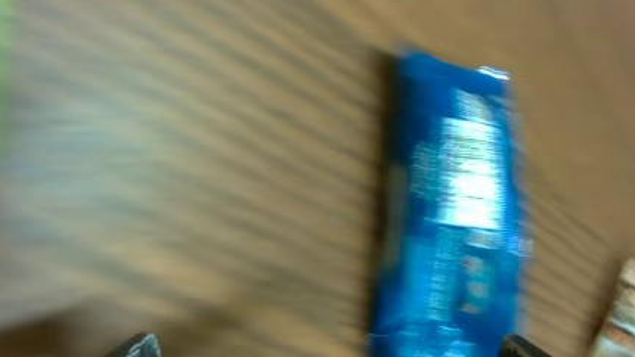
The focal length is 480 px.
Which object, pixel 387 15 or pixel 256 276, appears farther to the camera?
pixel 387 15

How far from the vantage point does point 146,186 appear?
0.129 meters

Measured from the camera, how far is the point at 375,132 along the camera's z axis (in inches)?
7.23

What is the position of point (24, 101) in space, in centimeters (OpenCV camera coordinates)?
(-6.8, -1.8, 11.2)

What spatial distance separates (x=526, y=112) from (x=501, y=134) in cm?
7.6

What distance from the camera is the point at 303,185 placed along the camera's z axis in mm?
162

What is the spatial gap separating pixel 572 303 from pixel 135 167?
0.878 feet

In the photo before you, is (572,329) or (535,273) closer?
(535,273)

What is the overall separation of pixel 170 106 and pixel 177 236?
0.119 ft

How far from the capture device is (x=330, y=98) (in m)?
0.170

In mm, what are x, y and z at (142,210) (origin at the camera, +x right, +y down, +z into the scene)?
(-47, 8, 128)

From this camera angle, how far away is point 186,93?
0.449 feet

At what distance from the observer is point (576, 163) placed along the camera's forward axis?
0.957 ft

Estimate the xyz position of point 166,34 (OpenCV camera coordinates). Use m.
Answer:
(-0.042, -0.040, 0.134)

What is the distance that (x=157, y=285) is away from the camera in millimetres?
130

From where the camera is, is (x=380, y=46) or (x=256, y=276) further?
(x=380, y=46)

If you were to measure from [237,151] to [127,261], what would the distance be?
44mm

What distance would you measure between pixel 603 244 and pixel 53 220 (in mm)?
324

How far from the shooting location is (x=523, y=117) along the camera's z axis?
25.3 centimetres

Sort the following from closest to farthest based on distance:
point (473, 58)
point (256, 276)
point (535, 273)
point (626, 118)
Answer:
point (256, 276) < point (473, 58) < point (535, 273) < point (626, 118)

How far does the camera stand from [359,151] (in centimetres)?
17.8

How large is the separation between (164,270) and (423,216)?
88 millimetres

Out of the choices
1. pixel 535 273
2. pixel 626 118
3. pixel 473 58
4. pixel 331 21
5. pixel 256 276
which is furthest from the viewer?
pixel 626 118
